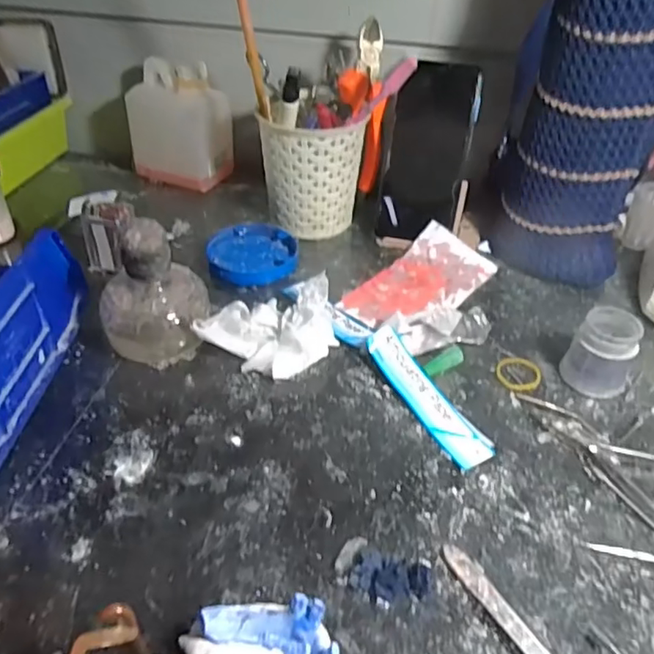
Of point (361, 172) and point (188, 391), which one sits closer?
point (188, 391)

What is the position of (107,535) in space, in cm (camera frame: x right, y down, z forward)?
(-11.9, 11.4, 31.3)

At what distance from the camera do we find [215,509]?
32.8 cm

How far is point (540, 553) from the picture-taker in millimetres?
314

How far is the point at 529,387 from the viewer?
1.347 ft

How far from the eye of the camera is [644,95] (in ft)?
1.317

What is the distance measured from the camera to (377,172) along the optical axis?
1.830 ft

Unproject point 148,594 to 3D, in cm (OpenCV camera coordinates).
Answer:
(-9.1, 13.6, 29.1)

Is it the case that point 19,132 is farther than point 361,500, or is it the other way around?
point 19,132

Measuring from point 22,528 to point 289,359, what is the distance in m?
0.187

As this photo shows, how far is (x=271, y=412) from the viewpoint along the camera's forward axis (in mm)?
385

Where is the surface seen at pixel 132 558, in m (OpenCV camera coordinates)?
(-0.103, 0.122, 0.304)

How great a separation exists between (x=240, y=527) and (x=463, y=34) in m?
0.480

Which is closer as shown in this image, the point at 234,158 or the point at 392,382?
the point at 392,382

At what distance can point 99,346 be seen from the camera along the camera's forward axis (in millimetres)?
430

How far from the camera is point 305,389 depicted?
0.402 m

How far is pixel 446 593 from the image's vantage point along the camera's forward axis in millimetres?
295

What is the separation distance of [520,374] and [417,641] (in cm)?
20.9

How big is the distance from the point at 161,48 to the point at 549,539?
59.1 centimetres

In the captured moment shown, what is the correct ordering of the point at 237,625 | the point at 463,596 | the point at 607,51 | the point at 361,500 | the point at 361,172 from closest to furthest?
the point at 237,625 → the point at 463,596 → the point at 361,500 → the point at 607,51 → the point at 361,172

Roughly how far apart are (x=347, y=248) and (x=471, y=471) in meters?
0.264

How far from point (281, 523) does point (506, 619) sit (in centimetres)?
12.5

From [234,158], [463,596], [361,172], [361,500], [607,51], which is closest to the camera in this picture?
[463,596]
